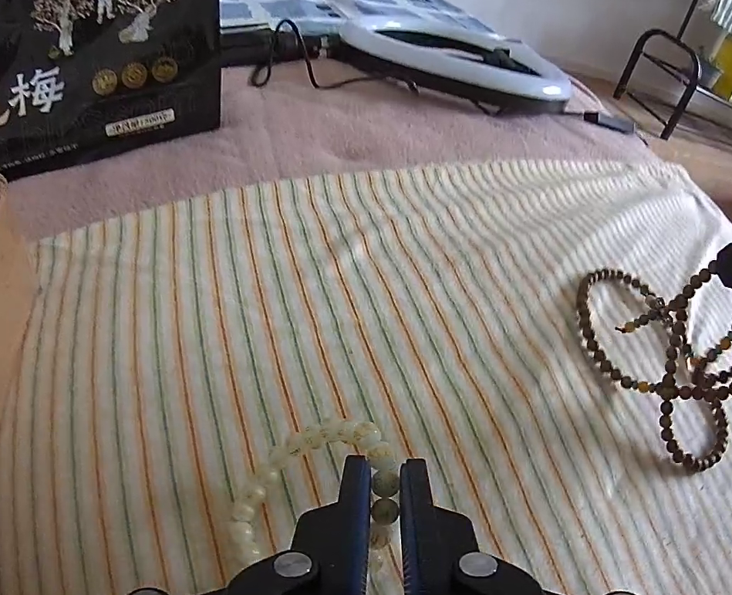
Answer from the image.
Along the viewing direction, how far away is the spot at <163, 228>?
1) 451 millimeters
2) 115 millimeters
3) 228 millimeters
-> 3
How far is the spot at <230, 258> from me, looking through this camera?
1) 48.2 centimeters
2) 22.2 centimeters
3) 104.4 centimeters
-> 2
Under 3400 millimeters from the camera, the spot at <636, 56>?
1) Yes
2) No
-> 1
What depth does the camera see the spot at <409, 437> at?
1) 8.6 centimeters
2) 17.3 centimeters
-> 2
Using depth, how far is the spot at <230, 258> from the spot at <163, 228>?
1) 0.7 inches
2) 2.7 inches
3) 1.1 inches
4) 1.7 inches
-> 4
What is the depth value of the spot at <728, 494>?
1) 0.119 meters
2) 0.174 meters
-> 2
